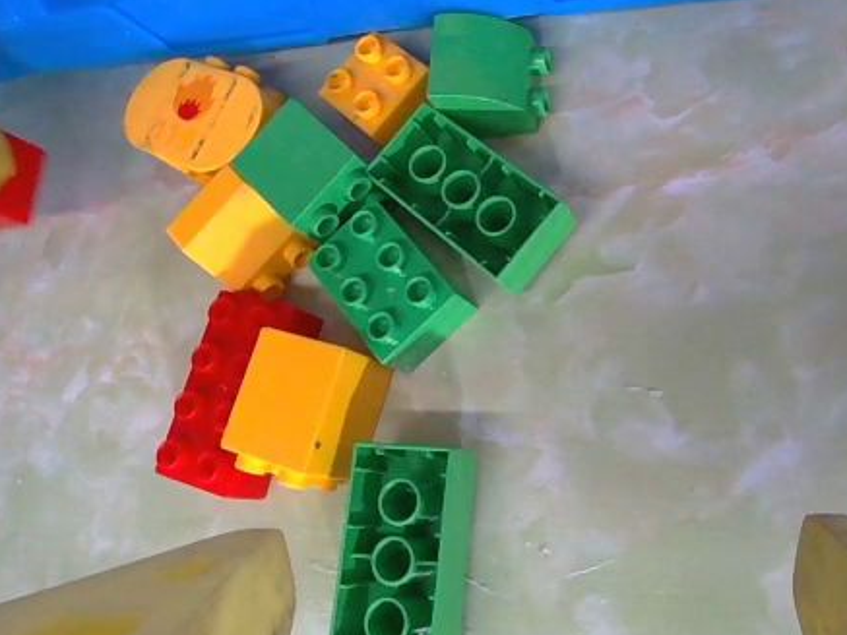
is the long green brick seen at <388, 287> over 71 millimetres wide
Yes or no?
no

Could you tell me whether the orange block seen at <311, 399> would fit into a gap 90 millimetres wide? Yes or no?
yes

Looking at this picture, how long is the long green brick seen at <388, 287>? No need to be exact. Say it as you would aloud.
fifty-two millimetres

